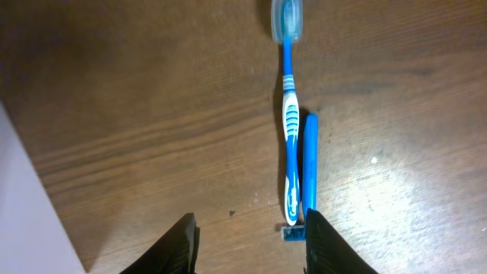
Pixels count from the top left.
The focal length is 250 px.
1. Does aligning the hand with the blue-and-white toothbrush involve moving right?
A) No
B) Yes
B) Yes
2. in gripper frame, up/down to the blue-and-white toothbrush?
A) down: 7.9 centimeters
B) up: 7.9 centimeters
B) up: 7.9 centimeters
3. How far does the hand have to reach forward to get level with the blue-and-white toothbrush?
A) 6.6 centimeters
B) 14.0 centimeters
B) 14.0 centimeters
